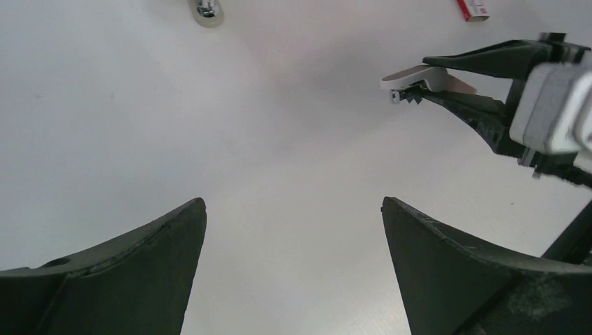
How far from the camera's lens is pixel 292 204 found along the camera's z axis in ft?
1.108

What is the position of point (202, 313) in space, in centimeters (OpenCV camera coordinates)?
(-9.3, 13.8, 28.9)

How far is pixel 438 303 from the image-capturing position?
93mm

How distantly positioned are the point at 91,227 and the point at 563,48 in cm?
40.7

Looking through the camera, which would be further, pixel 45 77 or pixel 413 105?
pixel 413 105

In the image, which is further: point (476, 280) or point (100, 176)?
point (100, 176)

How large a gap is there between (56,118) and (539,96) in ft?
1.365

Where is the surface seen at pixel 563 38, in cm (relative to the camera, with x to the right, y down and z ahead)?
(20.4, -10.1, 22.9)

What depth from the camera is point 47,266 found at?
0.070 meters

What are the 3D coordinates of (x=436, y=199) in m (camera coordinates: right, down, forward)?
(0.172, 0.037, 0.374)

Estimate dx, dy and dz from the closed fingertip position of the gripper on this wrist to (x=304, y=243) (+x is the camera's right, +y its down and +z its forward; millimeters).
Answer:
(8, 62, 178)

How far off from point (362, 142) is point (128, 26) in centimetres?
32.3

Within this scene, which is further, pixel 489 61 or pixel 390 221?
pixel 489 61

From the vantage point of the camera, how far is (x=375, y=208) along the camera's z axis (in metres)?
0.355

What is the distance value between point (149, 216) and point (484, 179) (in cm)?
41.1

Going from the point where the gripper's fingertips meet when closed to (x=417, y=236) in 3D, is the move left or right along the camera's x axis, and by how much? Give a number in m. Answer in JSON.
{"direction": "right", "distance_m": 0.045}

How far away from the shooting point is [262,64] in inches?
15.20

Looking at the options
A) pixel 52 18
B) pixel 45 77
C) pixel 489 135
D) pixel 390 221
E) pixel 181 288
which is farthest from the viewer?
pixel 52 18

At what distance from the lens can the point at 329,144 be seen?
369 millimetres

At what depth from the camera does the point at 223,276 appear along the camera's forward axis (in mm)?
303

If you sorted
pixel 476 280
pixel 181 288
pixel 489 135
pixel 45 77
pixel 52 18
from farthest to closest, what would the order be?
pixel 52 18, pixel 45 77, pixel 489 135, pixel 181 288, pixel 476 280

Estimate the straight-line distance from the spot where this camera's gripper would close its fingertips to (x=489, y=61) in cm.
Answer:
19.5

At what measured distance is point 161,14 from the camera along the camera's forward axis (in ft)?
1.250

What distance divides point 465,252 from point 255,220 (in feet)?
0.865

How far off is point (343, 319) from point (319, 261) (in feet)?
0.209

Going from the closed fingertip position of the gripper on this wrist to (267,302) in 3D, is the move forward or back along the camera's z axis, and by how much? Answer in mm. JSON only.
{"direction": "forward", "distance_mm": 153}

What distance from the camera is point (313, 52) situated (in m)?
0.406
